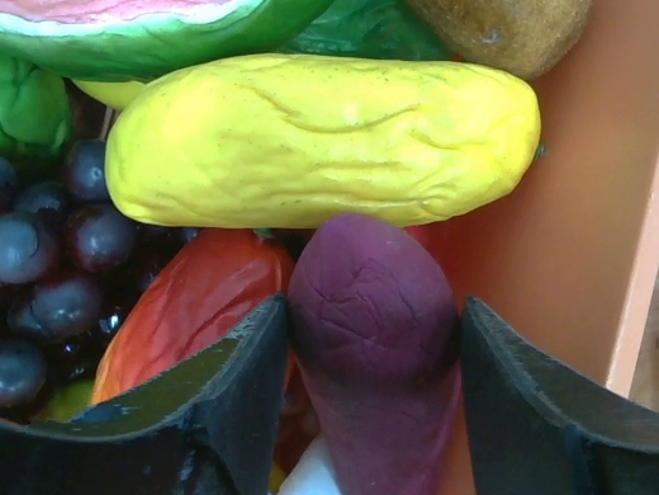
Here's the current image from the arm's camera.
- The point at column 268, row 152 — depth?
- approximately 13.8 cm
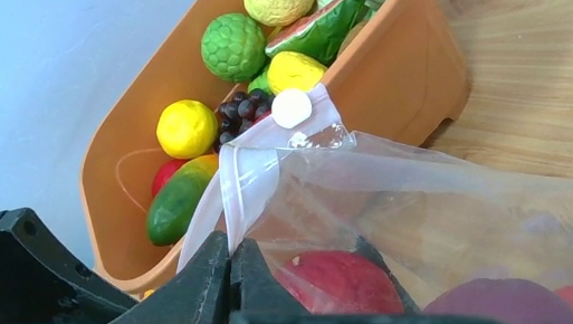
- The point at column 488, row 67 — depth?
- approximately 46.6 cm
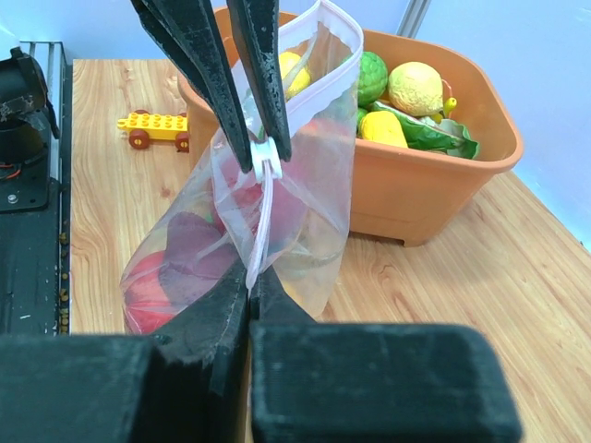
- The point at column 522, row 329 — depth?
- approximately 49.6 cm
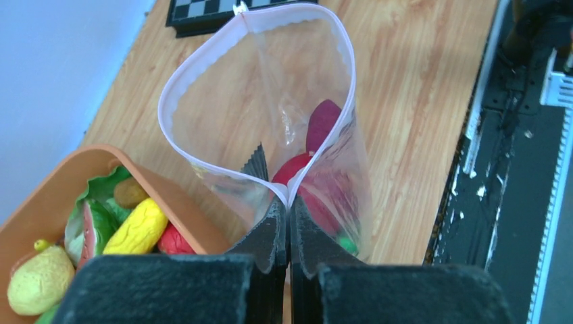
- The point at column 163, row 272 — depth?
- approximately 3.3 cm
